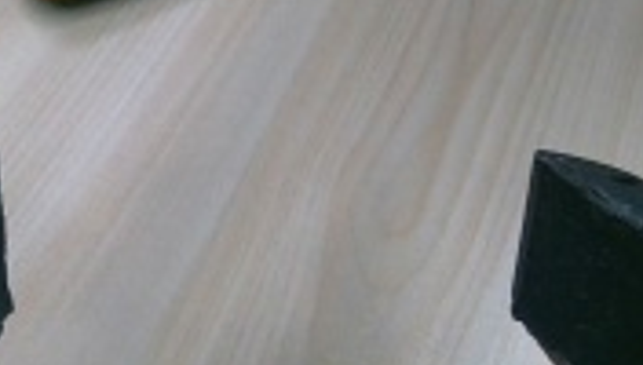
Of the surface at (82, 74) and the surface at (224, 359), the camera is farther from the surface at (82, 74).
For the surface at (126, 228) versus the surface at (626, 114), closer to the camera is the surface at (126, 228).
The surface at (213, 253) is at a depth of 165 mm.
Seen from the camera, the surface at (239, 268) lies at a depth of 164 mm.
The range from the camera to the surface at (378, 38) is 205 mm.
The surface at (378, 38) and the surface at (626, 114) are 61 mm apart.
